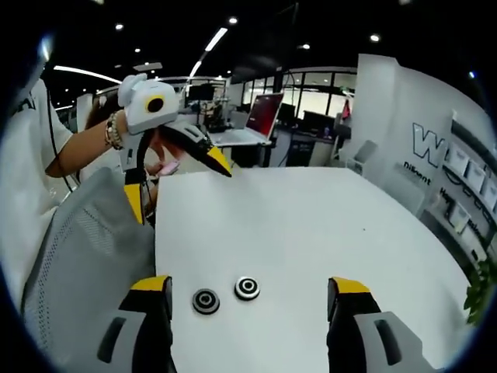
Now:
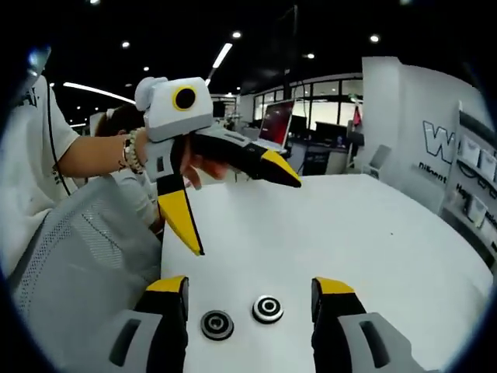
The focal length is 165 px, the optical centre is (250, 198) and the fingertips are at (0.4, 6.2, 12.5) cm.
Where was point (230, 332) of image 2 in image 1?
[217, 307]
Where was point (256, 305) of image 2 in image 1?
[237, 285]
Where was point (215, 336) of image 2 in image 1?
[205, 311]
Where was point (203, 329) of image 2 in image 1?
[194, 305]
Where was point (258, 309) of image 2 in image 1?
[240, 288]
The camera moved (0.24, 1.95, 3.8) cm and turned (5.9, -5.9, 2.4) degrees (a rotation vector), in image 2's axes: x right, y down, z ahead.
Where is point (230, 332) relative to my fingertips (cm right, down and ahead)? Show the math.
Match in image 1: (217, 307)
Lens distortion: too large to triangulate
Depth: about 15.4 cm
Right of the camera: about -2.5 cm
Down from the camera: about 16.6 cm
Offset = (right, down, depth) - fingertips = (-2.5, 16.6, 15.4) - (0.4, 6.2, 12.5) = (-2.9, 10.4, 2.9) cm
Would the fingertips close on that exact spot? no
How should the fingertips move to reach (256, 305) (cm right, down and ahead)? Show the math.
Match in image 1: (237, 285)
Lens distortion: too large to triangulate
Depth: about 19.0 cm
Right of the camera: about 0.8 cm
Down from the camera: about 14.5 cm
Offset = (right, down, depth) - fingertips = (0.8, 14.5, 19.0) - (0.4, 6.2, 12.5) = (0.4, 8.3, 6.5) cm
Would the fingertips close on that exact spot? no
